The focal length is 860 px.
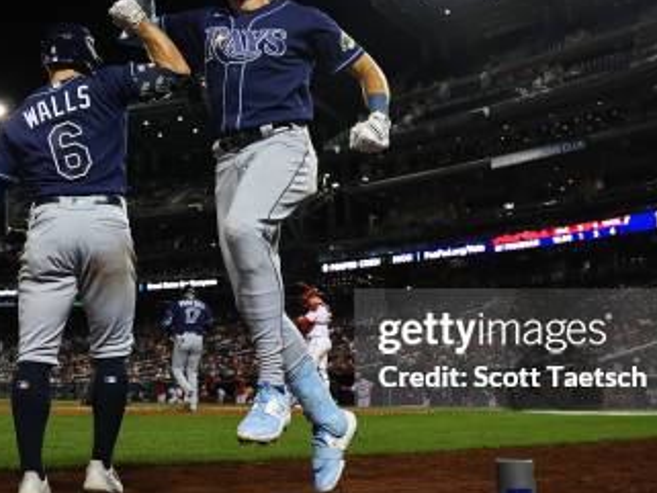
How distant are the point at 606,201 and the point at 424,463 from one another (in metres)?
26.4

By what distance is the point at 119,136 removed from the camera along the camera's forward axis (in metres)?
4.43

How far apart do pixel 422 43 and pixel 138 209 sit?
16824 mm

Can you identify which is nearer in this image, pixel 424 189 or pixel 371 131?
pixel 371 131

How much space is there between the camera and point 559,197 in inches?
1388

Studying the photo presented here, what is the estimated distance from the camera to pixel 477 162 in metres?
35.0

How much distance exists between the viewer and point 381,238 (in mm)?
36866

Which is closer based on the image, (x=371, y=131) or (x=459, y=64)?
(x=371, y=131)

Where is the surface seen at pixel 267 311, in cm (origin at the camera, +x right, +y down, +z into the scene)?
(-29, 30, 400)

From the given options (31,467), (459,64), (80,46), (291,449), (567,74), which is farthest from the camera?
(459,64)

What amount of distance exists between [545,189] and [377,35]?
1387cm

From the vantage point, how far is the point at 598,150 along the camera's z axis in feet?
109

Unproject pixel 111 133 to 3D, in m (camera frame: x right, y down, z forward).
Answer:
(-1.12, -0.58, 4.37)

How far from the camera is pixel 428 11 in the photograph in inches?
1629

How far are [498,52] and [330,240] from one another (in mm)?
12079

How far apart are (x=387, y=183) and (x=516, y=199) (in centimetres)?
542

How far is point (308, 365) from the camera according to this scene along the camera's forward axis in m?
4.12

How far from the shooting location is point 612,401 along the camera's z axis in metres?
21.5

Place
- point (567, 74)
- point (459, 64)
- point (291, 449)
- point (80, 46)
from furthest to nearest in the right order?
point (459, 64), point (567, 74), point (291, 449), point (80, 46)

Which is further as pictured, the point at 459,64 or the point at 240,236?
the point at 459,64

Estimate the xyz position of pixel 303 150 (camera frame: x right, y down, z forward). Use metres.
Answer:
(-0.12, -0.46, 4.11)

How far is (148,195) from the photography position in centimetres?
4654

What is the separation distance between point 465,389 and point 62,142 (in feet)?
69.4
